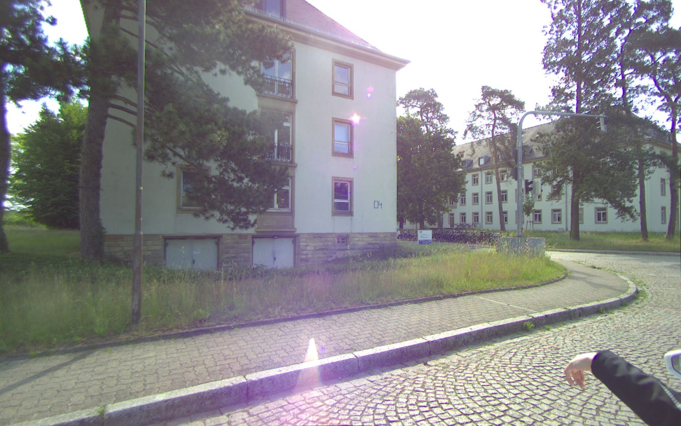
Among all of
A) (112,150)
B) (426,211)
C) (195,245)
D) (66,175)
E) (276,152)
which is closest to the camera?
(112,150)

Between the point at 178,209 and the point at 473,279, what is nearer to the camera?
the point at 473,279

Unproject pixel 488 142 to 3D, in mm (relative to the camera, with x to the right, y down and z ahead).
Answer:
(21876, -10470, 52350)

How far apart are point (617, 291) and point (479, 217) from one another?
197 ft

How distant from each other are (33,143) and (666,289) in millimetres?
54477

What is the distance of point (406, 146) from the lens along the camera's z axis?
3746 centimetres

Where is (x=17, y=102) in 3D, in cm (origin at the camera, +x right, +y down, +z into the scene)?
(-624, -208, 669)

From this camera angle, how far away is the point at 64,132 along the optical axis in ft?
131

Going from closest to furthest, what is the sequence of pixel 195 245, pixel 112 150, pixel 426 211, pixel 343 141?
pixel 112 150 → pixel 195 245 → pixel 343 141 → pixel 426 211

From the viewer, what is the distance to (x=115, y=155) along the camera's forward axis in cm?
1541

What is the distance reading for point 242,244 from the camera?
1816 cm

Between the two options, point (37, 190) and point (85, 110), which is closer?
point (85, 110)

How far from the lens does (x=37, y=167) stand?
39.1 meters

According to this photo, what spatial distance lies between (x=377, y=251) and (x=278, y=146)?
821cm

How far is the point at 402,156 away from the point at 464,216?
1384 inches

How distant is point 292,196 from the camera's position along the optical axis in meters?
19.6

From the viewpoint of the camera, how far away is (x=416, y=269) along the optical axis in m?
9.34

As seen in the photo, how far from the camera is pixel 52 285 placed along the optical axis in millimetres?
6890

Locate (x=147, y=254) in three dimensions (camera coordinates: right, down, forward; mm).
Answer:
(-8933, 1709, 15958)

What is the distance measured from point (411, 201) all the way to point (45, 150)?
135ft

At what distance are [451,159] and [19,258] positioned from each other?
35.5m

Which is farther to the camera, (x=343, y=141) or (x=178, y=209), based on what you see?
(x=343, y=141)

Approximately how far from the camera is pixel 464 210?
223ft
